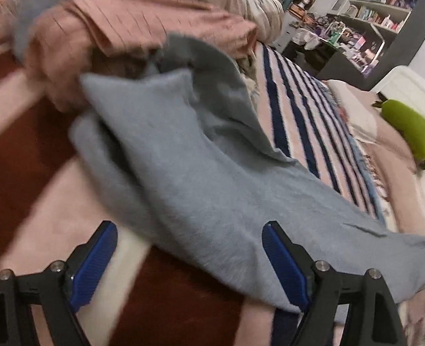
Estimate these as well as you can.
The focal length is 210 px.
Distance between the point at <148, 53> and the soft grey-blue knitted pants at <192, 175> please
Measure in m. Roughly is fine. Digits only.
0.10
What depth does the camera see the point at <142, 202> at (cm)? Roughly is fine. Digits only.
12
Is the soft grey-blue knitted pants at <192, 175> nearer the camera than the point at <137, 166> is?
no
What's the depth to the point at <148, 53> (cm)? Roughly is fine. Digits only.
13
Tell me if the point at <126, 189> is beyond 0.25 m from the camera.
no
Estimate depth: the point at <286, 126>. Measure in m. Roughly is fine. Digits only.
0.35
